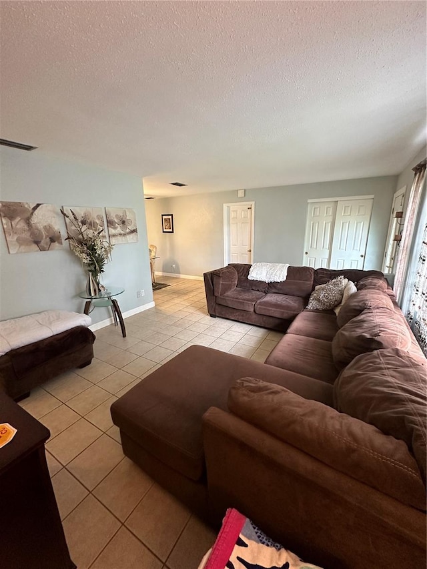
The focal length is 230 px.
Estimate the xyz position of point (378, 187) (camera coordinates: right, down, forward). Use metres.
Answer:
(3.00, -1.77, 4.12)

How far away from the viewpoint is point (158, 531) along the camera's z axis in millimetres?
1131

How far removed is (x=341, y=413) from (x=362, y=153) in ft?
10.0

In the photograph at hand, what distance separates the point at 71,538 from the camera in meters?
1.11

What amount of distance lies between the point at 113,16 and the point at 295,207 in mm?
4561

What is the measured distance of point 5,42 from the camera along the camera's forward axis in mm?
1011

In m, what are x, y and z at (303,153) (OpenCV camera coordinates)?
(1.08, -1.56, 2.71)

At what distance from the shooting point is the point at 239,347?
2.81m

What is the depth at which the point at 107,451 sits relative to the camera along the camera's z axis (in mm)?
1533

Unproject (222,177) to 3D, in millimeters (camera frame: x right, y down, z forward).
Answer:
(155, -1845, 3898)

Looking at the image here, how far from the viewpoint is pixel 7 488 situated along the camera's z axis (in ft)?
2.51

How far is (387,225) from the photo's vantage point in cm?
415

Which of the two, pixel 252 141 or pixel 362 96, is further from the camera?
pixel 252 141

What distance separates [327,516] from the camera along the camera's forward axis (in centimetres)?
67

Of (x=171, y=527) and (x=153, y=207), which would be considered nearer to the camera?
(x=171, y=527)

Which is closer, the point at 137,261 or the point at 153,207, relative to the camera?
the point at 137,261

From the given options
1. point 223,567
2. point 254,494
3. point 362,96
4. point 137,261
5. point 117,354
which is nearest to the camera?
point 223,567

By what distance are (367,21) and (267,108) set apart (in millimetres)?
756

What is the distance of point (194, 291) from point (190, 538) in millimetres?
4375

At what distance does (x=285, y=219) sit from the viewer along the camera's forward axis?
16.5ft

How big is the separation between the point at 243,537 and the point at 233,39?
200cm

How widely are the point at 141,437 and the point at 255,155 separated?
296cm

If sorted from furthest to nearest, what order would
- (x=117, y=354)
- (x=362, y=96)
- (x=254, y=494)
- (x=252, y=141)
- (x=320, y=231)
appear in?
1. (x=320, y=231)
2. (x=117, y=354)
3. (x=252, y=141)
4. (x=362, y=96)
5. (x=254, y=494)
